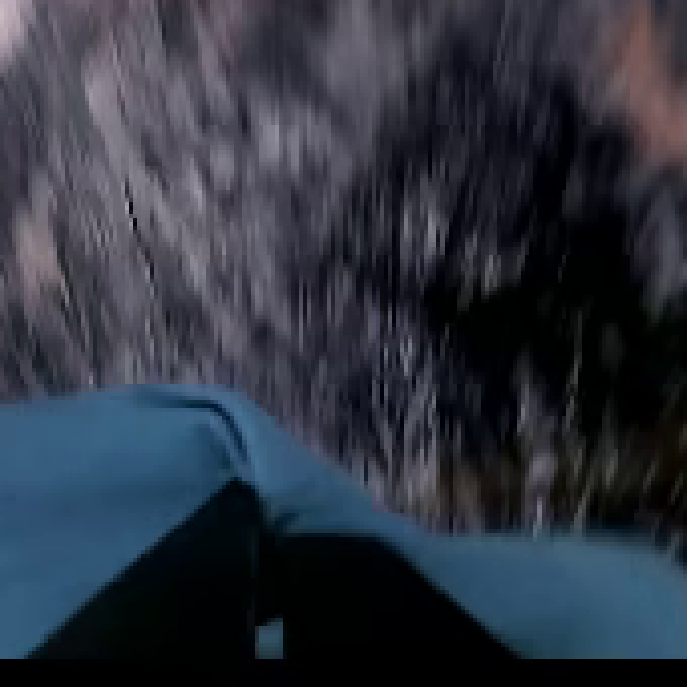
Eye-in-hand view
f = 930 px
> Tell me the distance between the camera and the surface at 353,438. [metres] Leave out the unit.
0.474
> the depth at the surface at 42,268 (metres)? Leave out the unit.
0.507
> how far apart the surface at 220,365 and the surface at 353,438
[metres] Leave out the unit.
0.081
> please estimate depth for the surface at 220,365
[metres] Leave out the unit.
0.488
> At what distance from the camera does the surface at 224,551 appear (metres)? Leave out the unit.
0.146
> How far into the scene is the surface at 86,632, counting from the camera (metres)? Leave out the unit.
0.124
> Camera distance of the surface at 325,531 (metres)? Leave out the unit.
0.157
